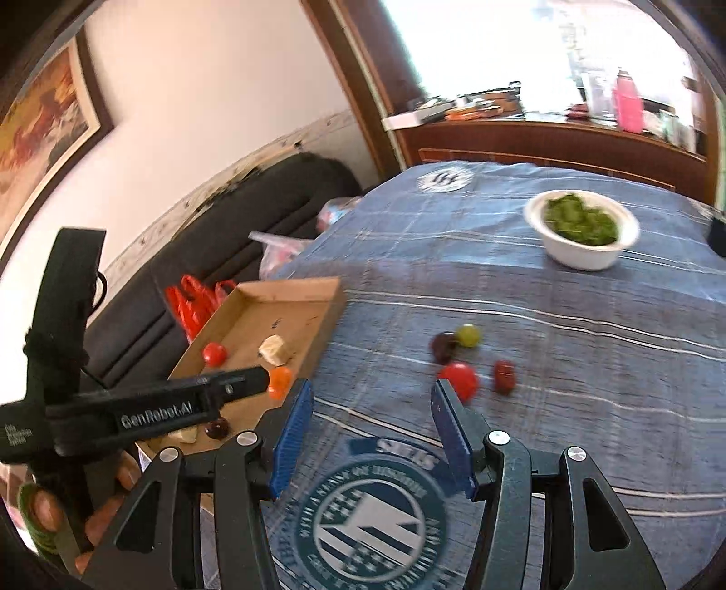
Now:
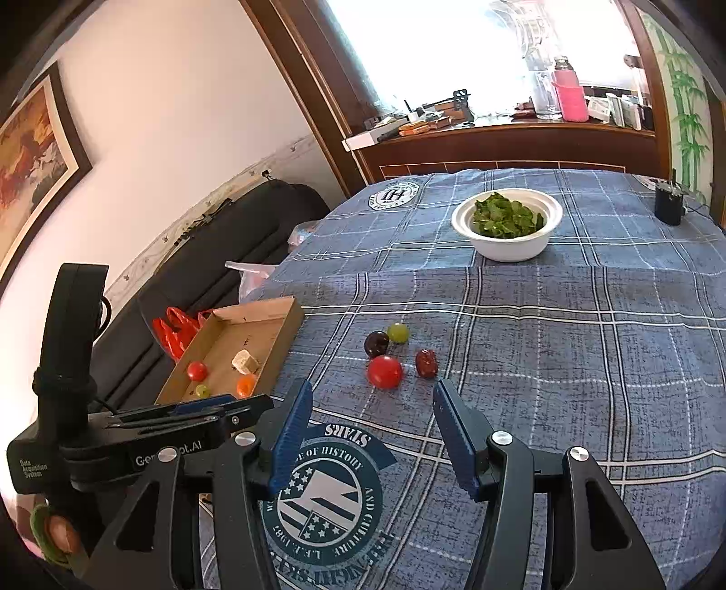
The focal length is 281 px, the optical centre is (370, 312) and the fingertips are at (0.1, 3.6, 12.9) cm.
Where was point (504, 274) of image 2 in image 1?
[578, 283]
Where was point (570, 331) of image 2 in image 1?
[644, 355]
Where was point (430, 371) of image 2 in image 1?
[508, 385]
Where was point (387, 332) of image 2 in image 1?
[457, 333]
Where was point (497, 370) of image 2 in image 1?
[577, 390]
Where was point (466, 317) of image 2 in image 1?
[542, 325]
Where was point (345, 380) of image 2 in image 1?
[403, 385]
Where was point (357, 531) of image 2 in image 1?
[415, 566]
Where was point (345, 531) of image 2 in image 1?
[400, 565]
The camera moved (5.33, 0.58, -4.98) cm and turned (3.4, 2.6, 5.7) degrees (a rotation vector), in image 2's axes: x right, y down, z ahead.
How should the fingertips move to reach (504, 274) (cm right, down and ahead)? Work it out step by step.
In image 1: (578, 283)
Lens distortion: too large to triangulate
Estimated depth ≈ 30.2 cm
Right of the camera ≈ 15.8 cm
Down from the camera ≈ -4.4 cm
From the fingertips = (right, down, depth) - fingertips = (15.8, -4.4, 30.2) - (0.1, 3.6, 12.9) = (15.7, -8.0, 17.3) cm
Between the fingers? no
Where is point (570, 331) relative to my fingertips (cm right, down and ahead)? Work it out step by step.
In image 1: (644, 355)
Lens distortion: too large to triangulate
Estimated depth ≈ 22.2 cm
Right of the camera ≈ 19.5 cm
Down from the camera ≈ 1.9 cm
From the fingertips = (right, down, depth) - fingertips = (19.5, 1.9, 22.2) - (0.1, 3.6, 12.9) = (19.4, -1.7, 9.3) cm
Between the fingers? no
